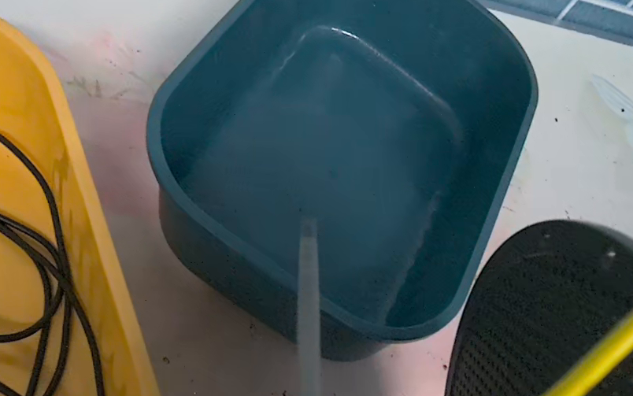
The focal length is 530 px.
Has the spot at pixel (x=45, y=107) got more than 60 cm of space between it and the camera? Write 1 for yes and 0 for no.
0

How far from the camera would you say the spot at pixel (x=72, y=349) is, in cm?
23.2 cm from the camera.

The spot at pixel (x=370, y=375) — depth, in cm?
That's 28.1 cm.

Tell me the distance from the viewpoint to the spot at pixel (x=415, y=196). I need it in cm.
I'd say 36.0 cm.

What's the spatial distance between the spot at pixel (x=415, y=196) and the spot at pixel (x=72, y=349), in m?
They're about 0.227 m apart.

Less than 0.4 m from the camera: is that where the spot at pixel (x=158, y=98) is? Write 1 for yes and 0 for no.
1

